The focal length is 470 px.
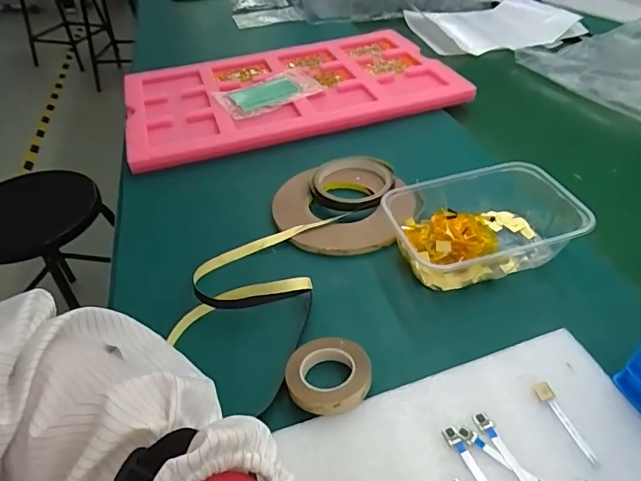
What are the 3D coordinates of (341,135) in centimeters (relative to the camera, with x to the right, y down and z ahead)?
(2.9, -14.4, 63.6)

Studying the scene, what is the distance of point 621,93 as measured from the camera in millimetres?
662

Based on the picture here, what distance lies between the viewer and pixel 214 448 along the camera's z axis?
21.9 centimetres

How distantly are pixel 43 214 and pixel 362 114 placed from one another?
0.851m

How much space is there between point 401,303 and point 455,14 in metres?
0.807

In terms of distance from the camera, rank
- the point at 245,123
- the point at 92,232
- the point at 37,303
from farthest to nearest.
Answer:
1. the point at 92,232
2. the point at 245,123
3. the point at 37,303

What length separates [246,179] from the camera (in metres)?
0.591

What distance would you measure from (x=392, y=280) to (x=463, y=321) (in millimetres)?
73

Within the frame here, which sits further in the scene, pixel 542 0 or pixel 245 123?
pixel 542 0

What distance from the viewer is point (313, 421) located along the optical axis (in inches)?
12.81

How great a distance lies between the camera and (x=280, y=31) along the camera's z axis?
1.056 m

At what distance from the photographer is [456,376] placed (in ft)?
1.129

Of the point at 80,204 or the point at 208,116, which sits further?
the point at 80,204

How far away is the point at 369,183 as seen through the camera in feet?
1.805

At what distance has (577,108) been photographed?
74.4 centimetres

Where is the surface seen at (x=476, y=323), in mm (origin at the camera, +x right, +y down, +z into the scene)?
(133, 70, 398)

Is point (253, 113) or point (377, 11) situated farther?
point (377, 11)

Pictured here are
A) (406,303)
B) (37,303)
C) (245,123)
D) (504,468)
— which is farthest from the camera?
(245,123)

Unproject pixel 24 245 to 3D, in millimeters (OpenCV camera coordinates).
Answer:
(-679, 11, 1072)

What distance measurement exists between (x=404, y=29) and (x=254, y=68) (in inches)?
15.77

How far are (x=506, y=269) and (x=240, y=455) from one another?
0.982ft

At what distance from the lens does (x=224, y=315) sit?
40.9cm

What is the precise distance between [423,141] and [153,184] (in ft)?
1.245
